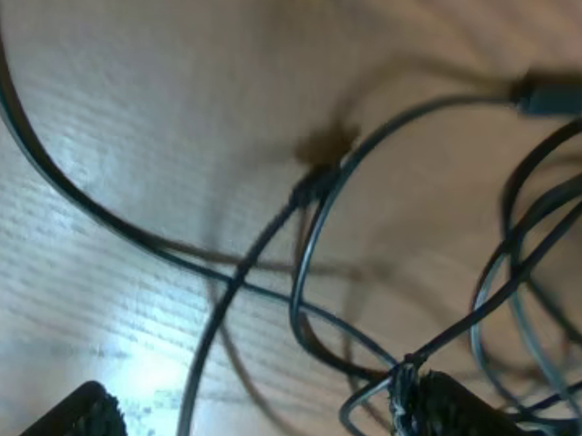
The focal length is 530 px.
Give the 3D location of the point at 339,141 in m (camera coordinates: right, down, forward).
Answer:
(0.020, -0.032, 0.224)

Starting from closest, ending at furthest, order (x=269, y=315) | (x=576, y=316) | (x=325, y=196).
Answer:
1. (x=325, y=196)
2. (x=269, y=315)
3. (x=576, y=316)

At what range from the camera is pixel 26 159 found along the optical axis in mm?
208

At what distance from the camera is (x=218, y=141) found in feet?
0.71

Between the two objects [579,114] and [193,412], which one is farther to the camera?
[193,412]

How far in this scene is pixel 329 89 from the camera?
0.21 meters

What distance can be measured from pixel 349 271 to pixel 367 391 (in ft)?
0.24

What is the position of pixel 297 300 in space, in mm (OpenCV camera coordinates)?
(3, 39, 249)

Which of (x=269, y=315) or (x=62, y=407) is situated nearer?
(x=62, y=407)

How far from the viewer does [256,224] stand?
233 millimetres

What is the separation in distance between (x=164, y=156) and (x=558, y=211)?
0.18m

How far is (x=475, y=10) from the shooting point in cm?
21.1

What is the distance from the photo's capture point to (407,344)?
0.27 m

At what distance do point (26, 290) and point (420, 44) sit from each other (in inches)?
7.86

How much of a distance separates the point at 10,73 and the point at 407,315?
20.6cm

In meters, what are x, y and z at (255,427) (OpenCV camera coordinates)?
(-0.019, 0.112, 0.279)

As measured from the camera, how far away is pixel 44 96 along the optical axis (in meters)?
0.20

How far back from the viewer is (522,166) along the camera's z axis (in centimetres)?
24.1

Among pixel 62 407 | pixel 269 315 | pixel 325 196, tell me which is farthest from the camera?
pixel 269 315

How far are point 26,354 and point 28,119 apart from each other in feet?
0.38

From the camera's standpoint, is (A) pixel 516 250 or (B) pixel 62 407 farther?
(A) pixel 516 250

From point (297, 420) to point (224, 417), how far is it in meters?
0.04

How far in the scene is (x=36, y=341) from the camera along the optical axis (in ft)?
0.79
